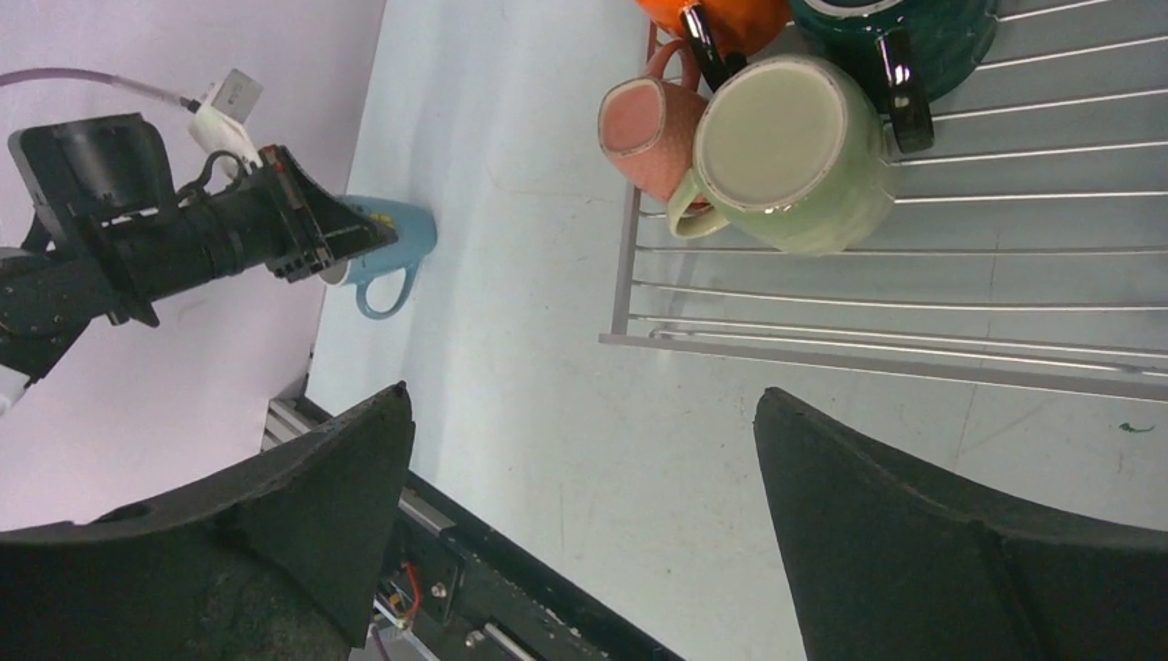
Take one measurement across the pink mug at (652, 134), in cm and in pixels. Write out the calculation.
Real span ≈ 6.1 cm
Opposite edges: (616, 165), (699, 95)
Span in the image = √((699 - 616)² + (165 - 95)²) = 109 px
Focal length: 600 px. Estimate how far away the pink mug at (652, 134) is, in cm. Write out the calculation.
Distance from the camera = focal length · real span / span in the image = 600 · 6.1 / 109 = 33.6 cm
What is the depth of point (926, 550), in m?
0.074
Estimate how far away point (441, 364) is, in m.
0.601
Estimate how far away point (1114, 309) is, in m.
0.298
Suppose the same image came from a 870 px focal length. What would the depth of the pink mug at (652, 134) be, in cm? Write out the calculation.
Distance from the camera = focal length · real span / span in the image = 870 · 6.1 / 109 = 48.7 cm
